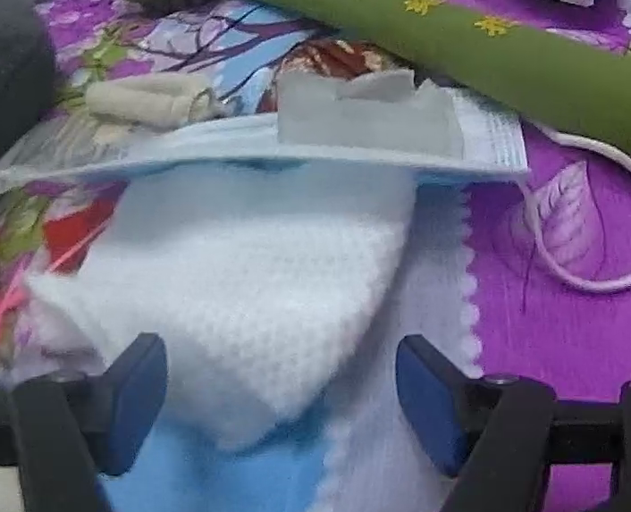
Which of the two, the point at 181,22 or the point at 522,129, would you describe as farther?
the point at 181,22

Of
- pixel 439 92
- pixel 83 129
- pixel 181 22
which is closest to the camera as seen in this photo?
pixel 439 92

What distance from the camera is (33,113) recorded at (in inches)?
13.65

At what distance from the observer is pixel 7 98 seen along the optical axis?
32.6 cm

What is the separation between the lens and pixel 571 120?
213mm

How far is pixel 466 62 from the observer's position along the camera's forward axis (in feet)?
0.803

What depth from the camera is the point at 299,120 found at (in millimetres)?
239

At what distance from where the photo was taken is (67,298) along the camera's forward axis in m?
0.215

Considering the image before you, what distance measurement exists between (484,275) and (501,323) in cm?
1.8

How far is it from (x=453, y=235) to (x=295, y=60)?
0.424ft

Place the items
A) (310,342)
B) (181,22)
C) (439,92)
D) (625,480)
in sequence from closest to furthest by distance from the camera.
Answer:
(625,480), (310,342), (439,92), (181,22)

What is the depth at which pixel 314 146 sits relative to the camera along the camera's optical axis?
0.227m

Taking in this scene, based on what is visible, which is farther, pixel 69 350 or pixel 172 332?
pixel 69 350

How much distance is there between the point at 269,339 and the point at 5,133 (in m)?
0.230

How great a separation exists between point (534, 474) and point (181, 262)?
0.159 m

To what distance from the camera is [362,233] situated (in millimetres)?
205

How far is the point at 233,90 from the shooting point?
12.75 inches

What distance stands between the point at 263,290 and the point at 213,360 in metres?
0.026

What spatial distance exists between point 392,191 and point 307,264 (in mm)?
38

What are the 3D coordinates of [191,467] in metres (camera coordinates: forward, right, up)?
(0.193, -0.037, -0.065)

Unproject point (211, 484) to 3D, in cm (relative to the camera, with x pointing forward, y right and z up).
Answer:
(18.6, -3.0, -6.8)

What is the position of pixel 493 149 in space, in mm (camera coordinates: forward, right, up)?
(222, 62, 36)
